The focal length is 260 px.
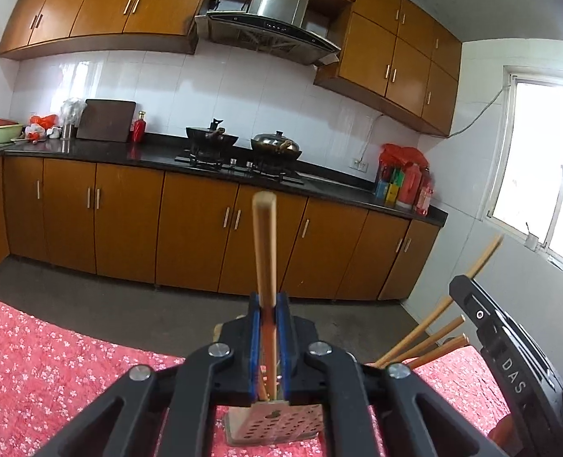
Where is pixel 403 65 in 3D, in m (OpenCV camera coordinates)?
(0.854, -1.127, 1.360)

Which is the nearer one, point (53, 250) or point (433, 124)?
point (53, 250)

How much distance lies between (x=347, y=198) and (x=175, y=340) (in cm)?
118.4

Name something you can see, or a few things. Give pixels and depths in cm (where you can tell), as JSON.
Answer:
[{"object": "chopstick", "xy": [264, 253], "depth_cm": 9.0}, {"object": "red floral cloth", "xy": [40, 382]}]

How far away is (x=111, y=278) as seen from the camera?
1.251 metres

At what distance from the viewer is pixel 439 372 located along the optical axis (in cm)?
43.4

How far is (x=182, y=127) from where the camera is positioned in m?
1.518

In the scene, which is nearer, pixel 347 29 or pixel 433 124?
pixel 347 29

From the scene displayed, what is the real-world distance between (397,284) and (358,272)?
1.385 feet

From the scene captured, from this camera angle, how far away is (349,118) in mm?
1783

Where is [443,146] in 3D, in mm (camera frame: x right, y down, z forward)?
(1331, -678, 1718)

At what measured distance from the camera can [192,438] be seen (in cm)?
4.1

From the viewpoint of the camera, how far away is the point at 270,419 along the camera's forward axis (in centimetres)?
20.4

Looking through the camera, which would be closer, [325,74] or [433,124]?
[325,74]

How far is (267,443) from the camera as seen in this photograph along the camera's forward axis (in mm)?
239

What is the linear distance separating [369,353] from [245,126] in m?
1.639

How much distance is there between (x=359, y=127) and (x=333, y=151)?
0.989 ft

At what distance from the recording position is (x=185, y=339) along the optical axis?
3.529 ft
